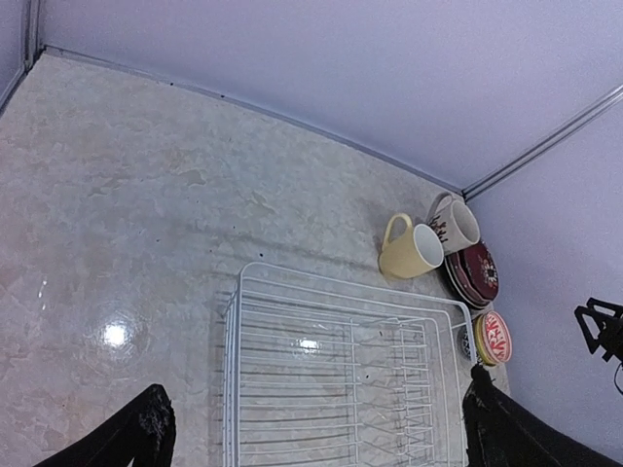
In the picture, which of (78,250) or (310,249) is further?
(310,249)

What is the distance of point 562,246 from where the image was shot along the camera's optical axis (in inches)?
29.15

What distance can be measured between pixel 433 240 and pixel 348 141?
318 mm

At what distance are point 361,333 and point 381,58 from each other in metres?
0.495

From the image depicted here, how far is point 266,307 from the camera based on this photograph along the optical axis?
47.0 cm

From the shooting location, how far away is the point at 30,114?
1.222ft

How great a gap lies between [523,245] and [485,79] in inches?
18.98

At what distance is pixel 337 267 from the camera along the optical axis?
57.4 cm

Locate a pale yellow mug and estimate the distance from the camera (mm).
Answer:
(412,250), 557 mm

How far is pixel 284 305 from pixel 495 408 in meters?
0.426

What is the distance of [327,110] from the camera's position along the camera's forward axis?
69.8cm

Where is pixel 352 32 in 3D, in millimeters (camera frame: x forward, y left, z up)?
(530, -70, 353)

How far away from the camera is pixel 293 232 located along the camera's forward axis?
55.6cm

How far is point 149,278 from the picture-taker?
15.60 inches

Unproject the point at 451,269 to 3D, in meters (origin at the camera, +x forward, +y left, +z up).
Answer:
(0.688, -0.293, -0.076)

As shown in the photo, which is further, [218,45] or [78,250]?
[218,45]

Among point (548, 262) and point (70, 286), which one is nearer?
point (70, 286)

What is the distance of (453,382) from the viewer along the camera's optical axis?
60.8cm
